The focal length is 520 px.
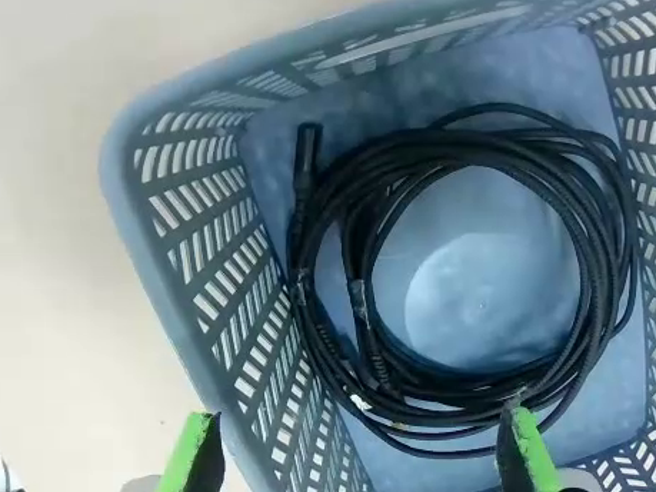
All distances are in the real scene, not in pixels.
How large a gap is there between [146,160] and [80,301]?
7.16 inches

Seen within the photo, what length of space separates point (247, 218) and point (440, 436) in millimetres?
176

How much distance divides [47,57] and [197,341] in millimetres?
210

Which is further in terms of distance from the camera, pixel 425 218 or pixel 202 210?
pixel 425 218

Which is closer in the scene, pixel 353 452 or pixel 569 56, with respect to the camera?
pixel 569 56

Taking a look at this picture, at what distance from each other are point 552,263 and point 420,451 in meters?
0.143

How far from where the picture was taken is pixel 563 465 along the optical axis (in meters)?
0.309

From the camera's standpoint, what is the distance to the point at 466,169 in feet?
0.860

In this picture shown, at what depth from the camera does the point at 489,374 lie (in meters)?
0.296

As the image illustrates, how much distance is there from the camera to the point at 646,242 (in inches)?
9.81

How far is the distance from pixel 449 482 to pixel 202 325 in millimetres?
236

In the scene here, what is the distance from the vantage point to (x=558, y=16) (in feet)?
0.651

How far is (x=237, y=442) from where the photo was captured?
174mm

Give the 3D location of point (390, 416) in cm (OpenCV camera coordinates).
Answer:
(3.6, 9.9, 28.6)

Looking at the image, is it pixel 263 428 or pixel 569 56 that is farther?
pixel 569 56

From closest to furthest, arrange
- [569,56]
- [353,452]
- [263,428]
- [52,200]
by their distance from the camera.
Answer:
[263,428] < [569,56] < [52,200] < [353,452]

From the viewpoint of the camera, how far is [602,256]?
0.812ft

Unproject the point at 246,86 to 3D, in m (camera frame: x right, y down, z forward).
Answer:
(-0.027, -0.052, 0.162)

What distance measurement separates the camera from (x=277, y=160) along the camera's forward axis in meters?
0.268

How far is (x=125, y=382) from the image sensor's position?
0.318m

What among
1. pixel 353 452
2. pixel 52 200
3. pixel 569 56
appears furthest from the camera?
pixel 353 452

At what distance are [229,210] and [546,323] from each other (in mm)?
191

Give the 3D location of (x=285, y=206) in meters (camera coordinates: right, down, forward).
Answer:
(-0.023, -0.021, 0.274)
